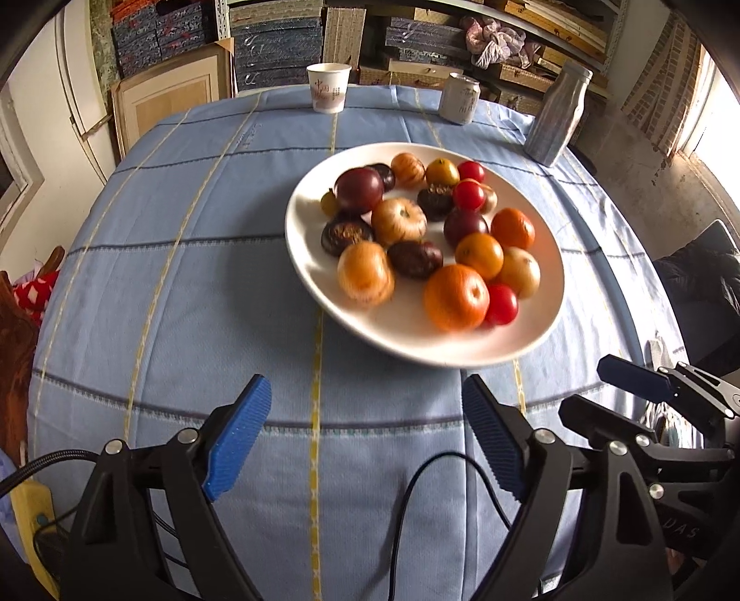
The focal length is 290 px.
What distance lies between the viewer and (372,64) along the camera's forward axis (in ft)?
3.215

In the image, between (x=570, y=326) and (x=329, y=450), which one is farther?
(x=570, y=326)

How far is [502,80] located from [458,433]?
1.463 metres

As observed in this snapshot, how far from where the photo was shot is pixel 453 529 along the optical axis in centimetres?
14.3

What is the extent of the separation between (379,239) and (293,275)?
0.251ft

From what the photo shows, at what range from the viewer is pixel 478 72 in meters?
0.930

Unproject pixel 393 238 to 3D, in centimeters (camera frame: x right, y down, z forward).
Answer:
(2.2, -5.2, 21.8)

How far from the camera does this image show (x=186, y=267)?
0.747 feet

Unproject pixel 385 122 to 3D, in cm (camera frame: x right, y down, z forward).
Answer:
(3.2, -29.5, 39.1)

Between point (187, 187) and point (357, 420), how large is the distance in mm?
333

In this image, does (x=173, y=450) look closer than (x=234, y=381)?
Yes

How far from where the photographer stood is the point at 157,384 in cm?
17.4

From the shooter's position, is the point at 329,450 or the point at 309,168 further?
the point at 309,168

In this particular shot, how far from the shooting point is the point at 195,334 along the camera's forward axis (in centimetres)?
19.9

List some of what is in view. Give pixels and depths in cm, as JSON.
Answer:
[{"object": "biggest", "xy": [455, 298], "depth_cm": 17.6}, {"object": "white plate", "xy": [548, 296], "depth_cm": 21.2}]

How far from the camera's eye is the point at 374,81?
38.95 inches

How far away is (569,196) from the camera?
1.101 ft

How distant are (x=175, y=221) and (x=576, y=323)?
0.442 meters
